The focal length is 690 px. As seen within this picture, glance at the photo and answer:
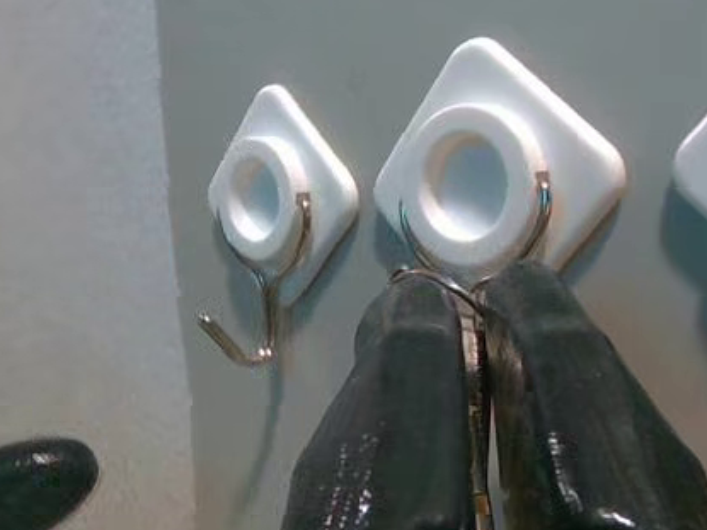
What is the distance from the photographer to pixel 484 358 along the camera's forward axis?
0.091 metres

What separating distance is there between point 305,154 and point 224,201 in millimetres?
33

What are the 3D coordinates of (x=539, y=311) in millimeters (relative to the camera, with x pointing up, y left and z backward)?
(-5, -22, -80)

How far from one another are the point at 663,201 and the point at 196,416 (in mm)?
166

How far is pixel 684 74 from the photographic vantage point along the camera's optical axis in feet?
0.343

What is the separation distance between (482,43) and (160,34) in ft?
0.411

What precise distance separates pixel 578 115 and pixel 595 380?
64 mm

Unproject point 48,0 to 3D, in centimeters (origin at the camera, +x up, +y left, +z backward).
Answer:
(9.9, 11.4, -27.1)

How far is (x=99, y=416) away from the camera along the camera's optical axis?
253 millimetres

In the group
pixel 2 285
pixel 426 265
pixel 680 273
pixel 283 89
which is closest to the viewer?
pixel 680 273

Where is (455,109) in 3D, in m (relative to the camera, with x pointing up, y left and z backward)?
(0.029, -0.019, -0.128)

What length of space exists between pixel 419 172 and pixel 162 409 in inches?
5.21

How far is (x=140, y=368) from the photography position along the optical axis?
234 millimetres

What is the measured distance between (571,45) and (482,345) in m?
0.060

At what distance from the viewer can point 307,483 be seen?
6.5 centimetres

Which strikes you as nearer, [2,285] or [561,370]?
[561,370]

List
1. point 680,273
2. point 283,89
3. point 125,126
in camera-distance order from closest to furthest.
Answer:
point 680,273 → point 283,89 → point 125,126

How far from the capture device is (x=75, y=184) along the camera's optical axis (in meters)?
0.263

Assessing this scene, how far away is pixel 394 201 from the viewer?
0.484 feet

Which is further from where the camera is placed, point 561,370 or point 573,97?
point 573,97

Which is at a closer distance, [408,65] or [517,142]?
[517,142]

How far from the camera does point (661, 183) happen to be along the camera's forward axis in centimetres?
10.9

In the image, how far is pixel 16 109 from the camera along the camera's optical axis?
11.61 inches
